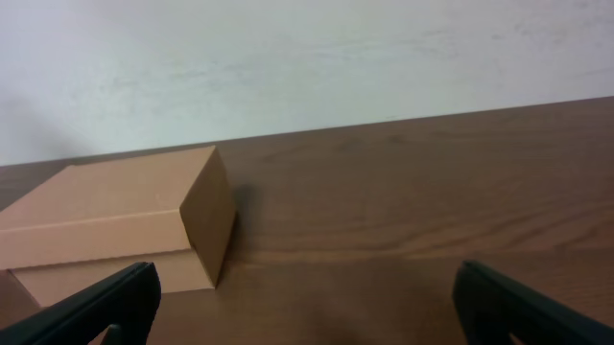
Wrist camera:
Measured from the fingertips, the box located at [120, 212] is 23.3cm away.
